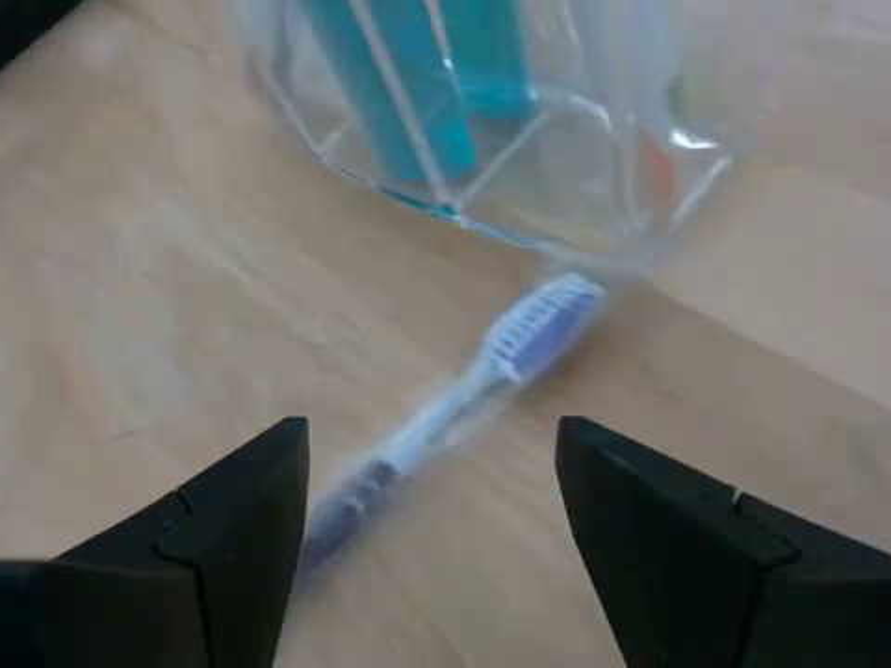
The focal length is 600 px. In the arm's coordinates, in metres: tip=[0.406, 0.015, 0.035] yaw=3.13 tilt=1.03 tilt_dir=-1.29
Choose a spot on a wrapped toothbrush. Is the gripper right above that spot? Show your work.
Wrapped toothbrush: pixel (439, 425)
Where the gripper would land: (490, 500)
Offset right in the picture ≈ -0.010 m
Offset up in the picture ≈ 0.020 m
Picture right, in the arm's axes = (cos(yaw), sin(yaw)) = (cos(3.13), sin(3.13)) = (-1.000, 0.012)
Picture up, in the arm's axes = (-sin(yaw), cos(yaw)) = (-0.012, -1.000)
Move = offset right * picture right + offset up * picture up = -0.010 * (-1.000, 0.012) + 0.020 * (-0.012, -1.000) = (0.010, -0.020) m
Goal = tip + move = (0.406, 0.015) + (0.010, -0.020) = (0.416, -0.005) m
Distance to move = sqrt(0.010^2 + (-0.020)^2) = 0.022 m
Lined up (within 0.02 m)? 0.022 >= 0.02, so no
